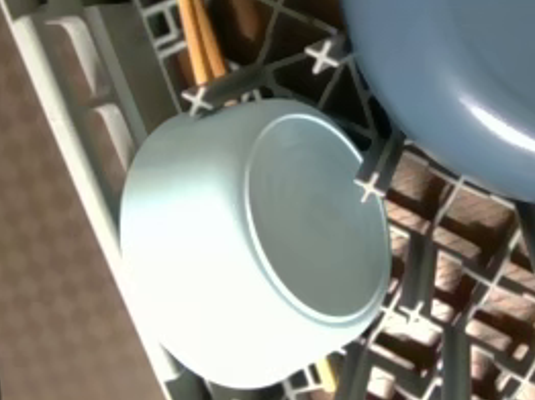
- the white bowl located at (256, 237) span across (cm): 10.4
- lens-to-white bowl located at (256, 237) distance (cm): 22.5
